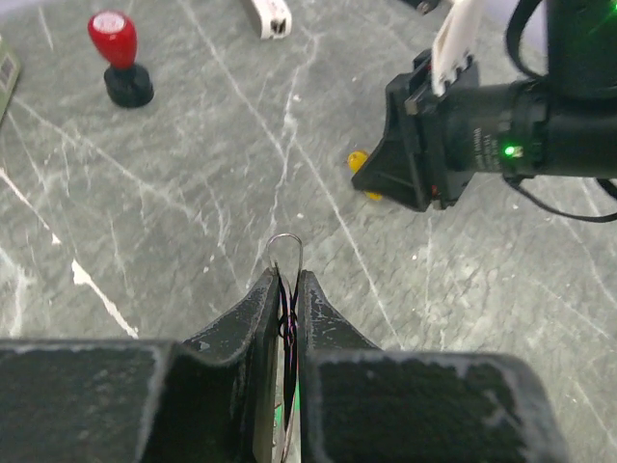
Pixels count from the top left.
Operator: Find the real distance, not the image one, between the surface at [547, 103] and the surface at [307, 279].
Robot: approx. 174 millimetres
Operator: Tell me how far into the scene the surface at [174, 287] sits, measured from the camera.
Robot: approx. 288 millimetres
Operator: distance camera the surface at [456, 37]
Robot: approx. 215 millimetres
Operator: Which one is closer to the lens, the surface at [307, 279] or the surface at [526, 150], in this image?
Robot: the surface at [307, 279]
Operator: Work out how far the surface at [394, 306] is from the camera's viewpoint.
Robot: approx. 312 millimetres
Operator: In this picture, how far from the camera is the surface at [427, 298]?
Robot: approx. 320 millimetres
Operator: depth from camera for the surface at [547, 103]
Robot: approx. 204 millimetres
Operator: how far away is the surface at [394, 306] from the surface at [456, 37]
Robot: approx. 199 millimetres
